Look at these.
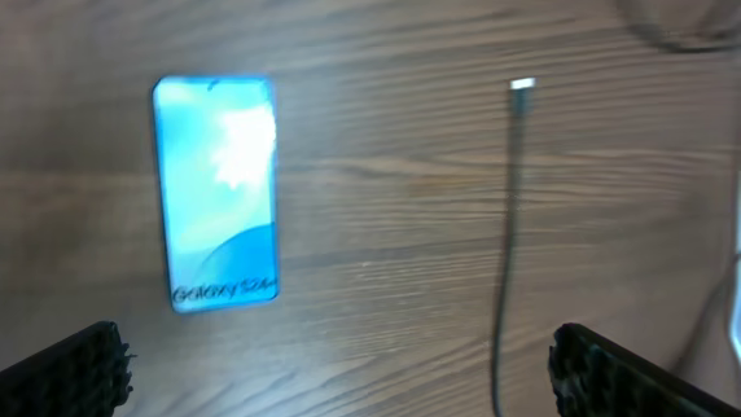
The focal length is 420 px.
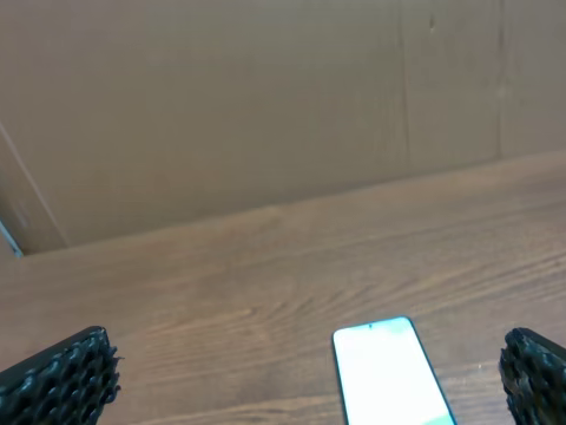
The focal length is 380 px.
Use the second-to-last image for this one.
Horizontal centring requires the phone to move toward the right.
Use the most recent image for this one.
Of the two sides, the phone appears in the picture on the right.
